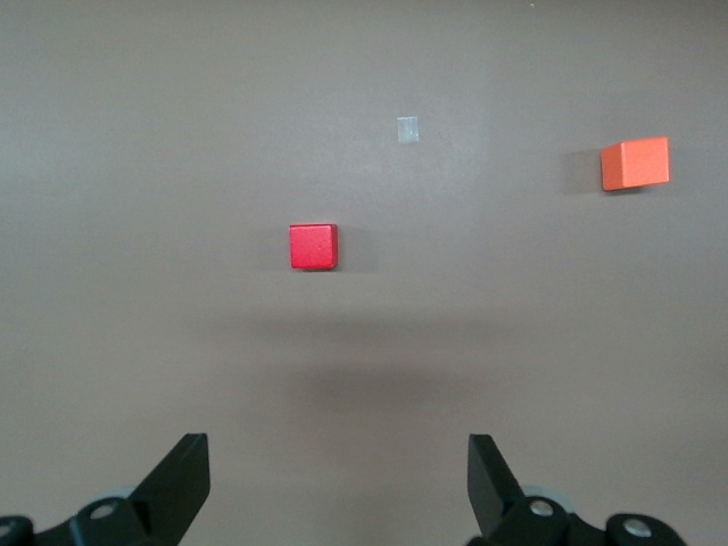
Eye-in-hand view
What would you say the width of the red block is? ~5.6 cm
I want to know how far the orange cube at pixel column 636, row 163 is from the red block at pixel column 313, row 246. ~36.6 cm
